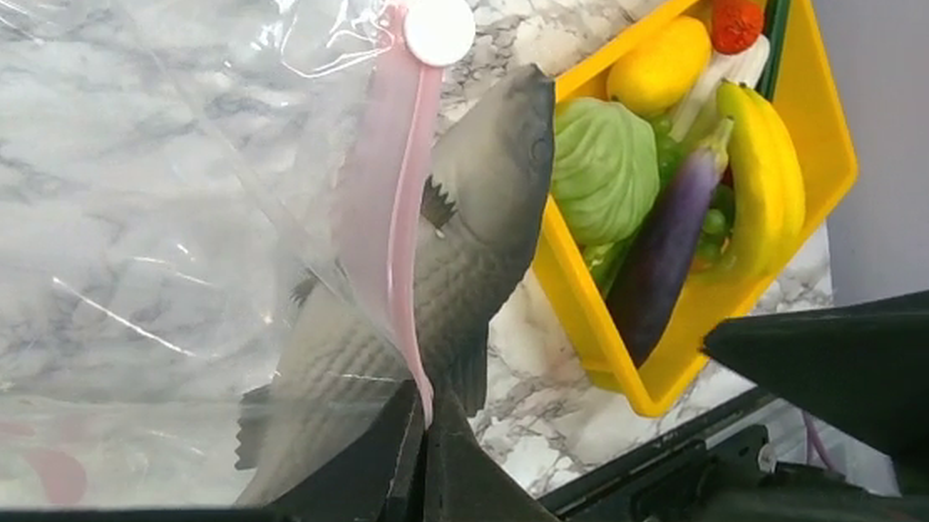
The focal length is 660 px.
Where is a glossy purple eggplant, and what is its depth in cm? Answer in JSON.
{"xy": [667, 248], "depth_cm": 47.0}
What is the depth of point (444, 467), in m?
0.095
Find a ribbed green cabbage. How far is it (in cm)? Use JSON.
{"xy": [603, 166], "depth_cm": 40.9}
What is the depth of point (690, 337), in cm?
53.0
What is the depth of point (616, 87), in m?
0.481
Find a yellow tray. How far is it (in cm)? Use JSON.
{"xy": [675, 367], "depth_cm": 50.8}
